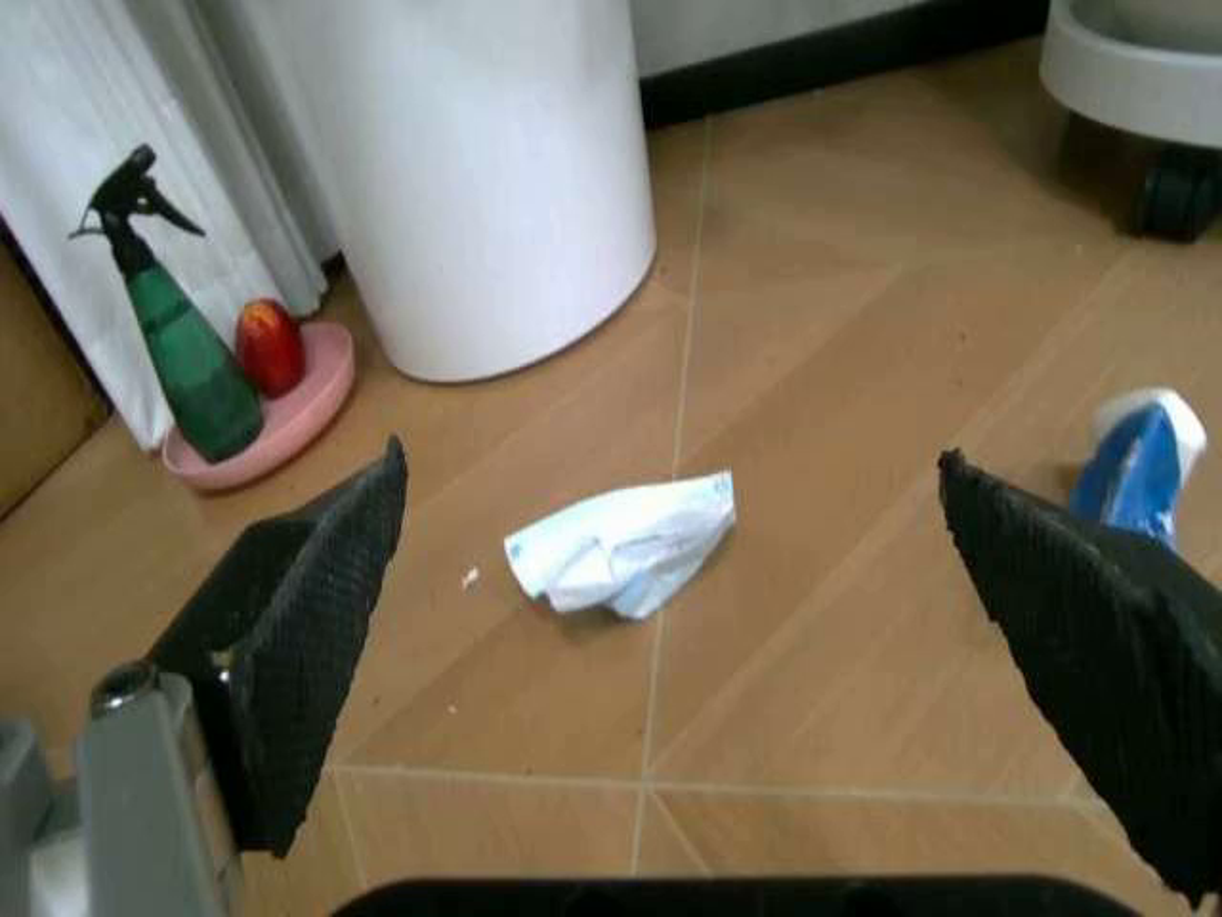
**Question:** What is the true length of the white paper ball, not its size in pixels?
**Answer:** 14.4 centimetres.

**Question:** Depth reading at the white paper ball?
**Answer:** 42.4 centimetres.

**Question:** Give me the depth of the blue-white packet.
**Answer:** 32.3 centimetres.

